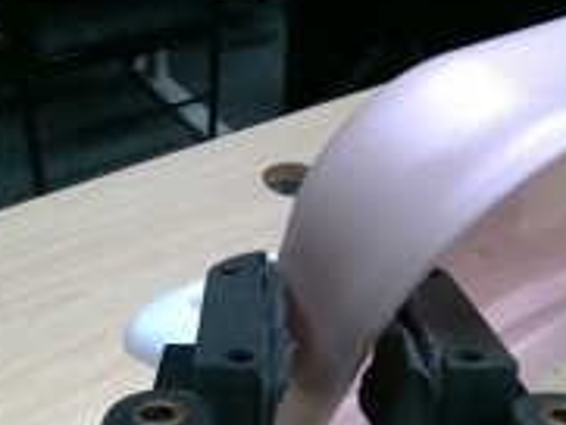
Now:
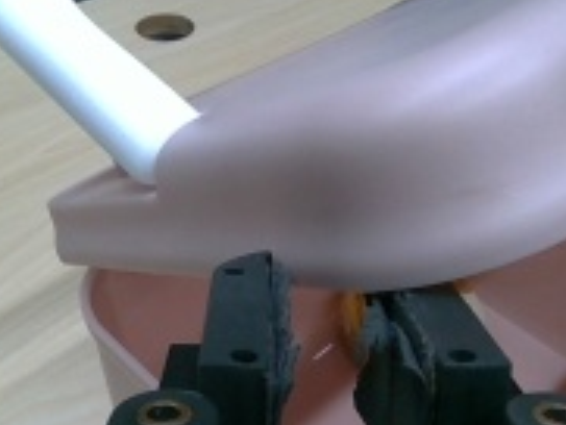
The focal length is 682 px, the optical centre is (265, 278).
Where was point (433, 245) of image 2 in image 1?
moved
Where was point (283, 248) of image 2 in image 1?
moved
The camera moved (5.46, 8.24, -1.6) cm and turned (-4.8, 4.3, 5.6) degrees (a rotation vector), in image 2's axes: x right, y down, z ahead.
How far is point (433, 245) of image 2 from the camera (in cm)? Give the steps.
Same point in image 1: it moved, so can't triangulate
Estimated depth ≈ 8.7 cm
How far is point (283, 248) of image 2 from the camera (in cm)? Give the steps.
Same point in image 1: it moved, so can't triangulate
Estimated depth ≈ 10.3 cm
